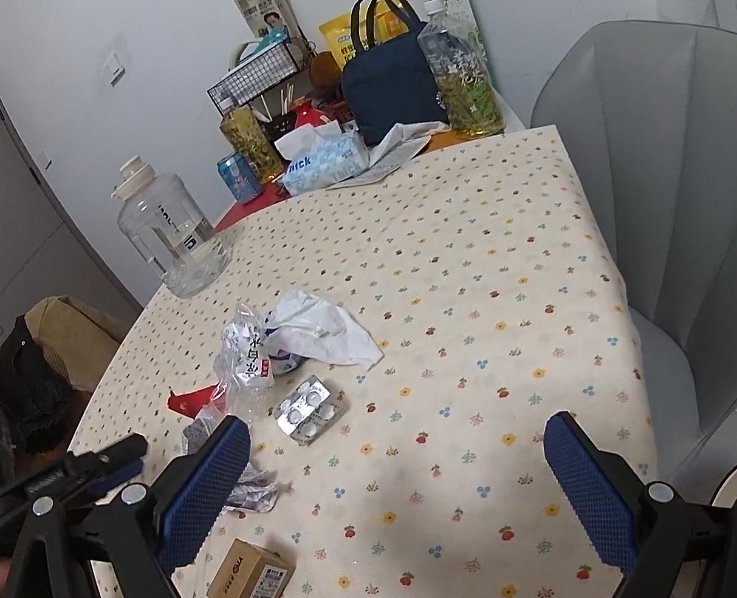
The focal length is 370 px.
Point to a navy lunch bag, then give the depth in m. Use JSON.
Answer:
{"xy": [392, 76], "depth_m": 0.553}

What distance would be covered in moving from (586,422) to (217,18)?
118.9 centimetres

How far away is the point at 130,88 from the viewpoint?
0.94 m

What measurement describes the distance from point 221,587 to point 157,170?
4.536ft

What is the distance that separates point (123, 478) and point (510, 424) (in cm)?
29.9

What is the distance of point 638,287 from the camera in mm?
497

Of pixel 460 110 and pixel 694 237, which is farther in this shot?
pixel 460 110

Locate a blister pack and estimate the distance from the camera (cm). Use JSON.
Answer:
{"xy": [310, 408], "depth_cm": 24.2}

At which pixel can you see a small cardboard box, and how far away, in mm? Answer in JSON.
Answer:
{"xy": [251, 578], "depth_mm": 155}

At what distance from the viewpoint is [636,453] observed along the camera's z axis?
147 mm

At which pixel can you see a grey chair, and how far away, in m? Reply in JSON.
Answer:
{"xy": [699, 185], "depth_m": 0.319}

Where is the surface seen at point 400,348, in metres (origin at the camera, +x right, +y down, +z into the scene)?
(0.024, 0.037, 0.279)

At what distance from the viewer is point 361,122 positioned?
629mm

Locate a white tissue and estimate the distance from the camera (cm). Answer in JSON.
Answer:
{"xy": [322, 331], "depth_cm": 30.1}

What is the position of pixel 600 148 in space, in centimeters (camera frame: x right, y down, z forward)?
(34.1, -22.9, 44.6)

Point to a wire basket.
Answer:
(262, 70)

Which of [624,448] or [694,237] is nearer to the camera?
[624,448]

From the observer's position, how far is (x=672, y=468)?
1.053ft

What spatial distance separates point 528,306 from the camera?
252 millimetres

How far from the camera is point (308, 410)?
0.791 feet

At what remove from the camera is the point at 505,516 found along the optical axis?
0.16m

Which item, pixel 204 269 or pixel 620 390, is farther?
pixel 204 269

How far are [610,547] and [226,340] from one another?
29.2cm
